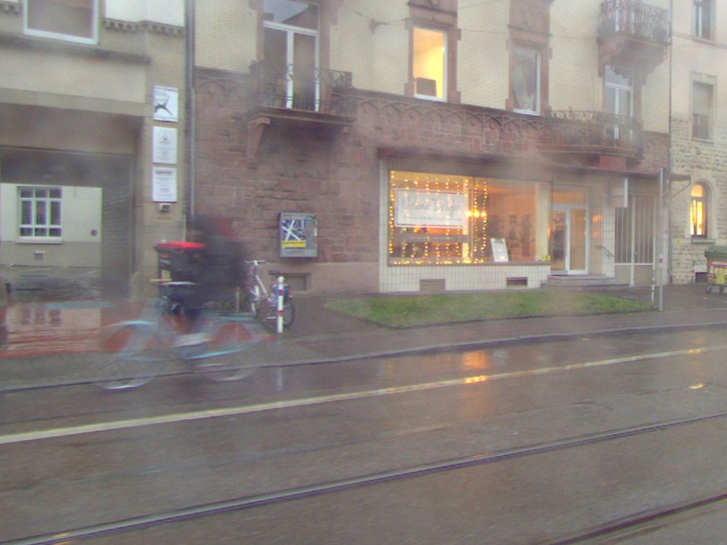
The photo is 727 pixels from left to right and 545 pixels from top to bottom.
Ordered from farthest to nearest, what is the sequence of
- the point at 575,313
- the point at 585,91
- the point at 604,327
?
1. the point at 585,91
2. the point at 575,313
3. the point at 604,327

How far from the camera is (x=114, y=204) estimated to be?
2186cm

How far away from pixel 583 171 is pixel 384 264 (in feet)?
25.6

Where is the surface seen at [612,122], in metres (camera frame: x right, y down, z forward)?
(8.30, -4.81, 23.27)

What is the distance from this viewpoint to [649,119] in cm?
2381

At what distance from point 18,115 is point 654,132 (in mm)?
19004

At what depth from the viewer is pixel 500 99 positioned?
68.0ft

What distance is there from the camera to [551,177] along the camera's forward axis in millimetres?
22183

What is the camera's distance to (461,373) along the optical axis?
66.4 feet

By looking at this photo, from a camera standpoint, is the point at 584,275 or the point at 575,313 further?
the point at 584,275

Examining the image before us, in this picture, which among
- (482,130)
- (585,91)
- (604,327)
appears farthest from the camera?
(585,91)

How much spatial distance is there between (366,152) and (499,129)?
4.48 metres

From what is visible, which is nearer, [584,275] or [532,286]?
[532,286]

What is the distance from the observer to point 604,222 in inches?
901

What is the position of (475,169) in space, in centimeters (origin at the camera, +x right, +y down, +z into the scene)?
(323, -283, 2040)

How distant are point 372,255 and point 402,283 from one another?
119 centimetres

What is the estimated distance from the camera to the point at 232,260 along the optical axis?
8267 mm

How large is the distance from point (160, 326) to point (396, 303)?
22.4ft

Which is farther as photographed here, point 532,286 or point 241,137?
point 532,286

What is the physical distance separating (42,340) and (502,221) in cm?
1973

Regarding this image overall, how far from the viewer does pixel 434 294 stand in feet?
53.4

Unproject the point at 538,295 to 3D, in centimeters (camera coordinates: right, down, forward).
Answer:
(391, 50, 1580)

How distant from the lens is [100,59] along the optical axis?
1558 centimetres
